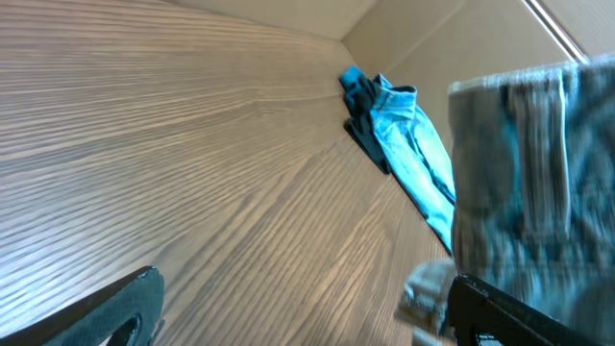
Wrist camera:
Work out how much the end effector should move sideways and vertically to point at the denim @ (532, 115). No need to be exact.
Answer: 77 millimeters to the right and 44 millimeters up.
Suppose you drive the end effector forward by 17 millimeters. Would you still come up short of the denim @ (532, 115)?
Answer: Yes.
